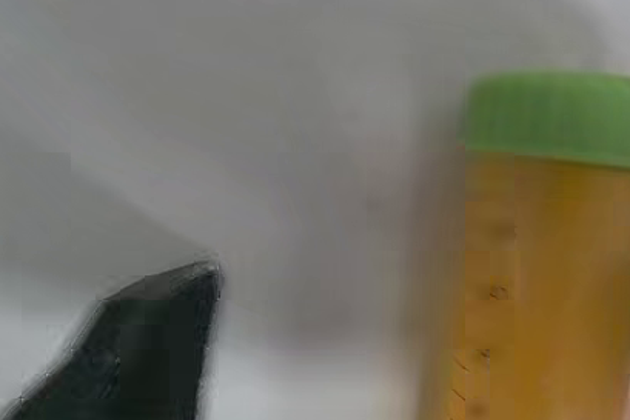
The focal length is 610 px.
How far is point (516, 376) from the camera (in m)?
0.091
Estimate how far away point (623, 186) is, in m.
0.085
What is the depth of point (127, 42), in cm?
9.8
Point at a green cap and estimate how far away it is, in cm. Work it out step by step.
Position in the image: (576, 117)
Edge pixels: (577, 160), (588, 73)
Size in the image = sqrt((588 - 577)**2 + (160 - 73)**2) = 88 px
Real size ~ 1.2 cm
Depth = focal length * real size / size in the image = 610 * 1.2 / 88 = 8.3 cm
